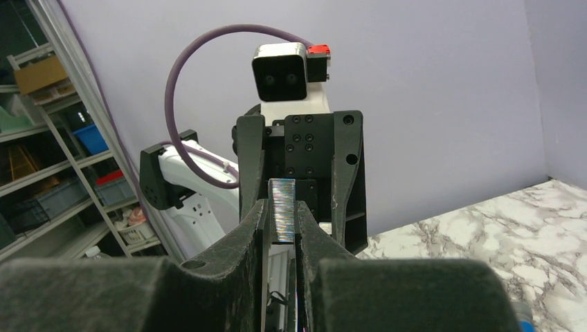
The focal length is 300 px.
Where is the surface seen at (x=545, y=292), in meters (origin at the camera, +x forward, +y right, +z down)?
(0.495, 0.416, 0.209)

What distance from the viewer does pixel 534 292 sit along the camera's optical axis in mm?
503

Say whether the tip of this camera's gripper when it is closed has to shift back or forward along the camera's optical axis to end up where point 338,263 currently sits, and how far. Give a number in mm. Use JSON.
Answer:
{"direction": "back", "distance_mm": 115}

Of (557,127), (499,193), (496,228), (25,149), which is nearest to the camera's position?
(496,228)

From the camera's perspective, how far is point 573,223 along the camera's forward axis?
0.61m

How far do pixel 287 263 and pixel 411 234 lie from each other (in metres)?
0.34

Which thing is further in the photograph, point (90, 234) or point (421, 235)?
point (90, 234)

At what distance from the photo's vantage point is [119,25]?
2.257ft

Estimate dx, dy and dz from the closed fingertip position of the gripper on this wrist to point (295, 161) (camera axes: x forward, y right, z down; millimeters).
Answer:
(84, 6, -24)

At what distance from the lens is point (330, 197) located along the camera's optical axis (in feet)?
0.76

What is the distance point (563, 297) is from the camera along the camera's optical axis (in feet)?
1.57

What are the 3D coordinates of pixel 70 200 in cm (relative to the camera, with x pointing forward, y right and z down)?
(227.1, -171.4, 24.8)

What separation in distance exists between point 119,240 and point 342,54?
95.68 inches

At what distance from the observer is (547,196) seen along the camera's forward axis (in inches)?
27.97

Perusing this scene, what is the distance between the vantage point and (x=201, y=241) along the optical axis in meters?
0.53

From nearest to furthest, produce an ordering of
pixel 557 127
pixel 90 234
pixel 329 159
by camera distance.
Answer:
pixel 329 159 < pixel 557 127 < pixel 90 234

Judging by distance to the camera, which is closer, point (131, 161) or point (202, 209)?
point (202, 209)

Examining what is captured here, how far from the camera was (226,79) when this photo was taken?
0.73 metres

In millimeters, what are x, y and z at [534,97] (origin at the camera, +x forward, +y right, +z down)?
(742, 596, -175)

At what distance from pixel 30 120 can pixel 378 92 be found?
255.6cm

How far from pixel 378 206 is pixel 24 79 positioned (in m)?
2.38

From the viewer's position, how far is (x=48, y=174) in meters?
2.12

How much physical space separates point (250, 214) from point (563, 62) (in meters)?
0.83

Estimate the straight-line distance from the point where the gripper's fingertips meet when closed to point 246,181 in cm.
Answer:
6.0

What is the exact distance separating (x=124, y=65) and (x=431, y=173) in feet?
2.71

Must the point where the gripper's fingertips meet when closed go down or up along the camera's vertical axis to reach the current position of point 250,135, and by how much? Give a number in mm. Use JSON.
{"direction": "up", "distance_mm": 43}

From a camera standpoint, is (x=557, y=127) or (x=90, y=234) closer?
(x=557, y=127)
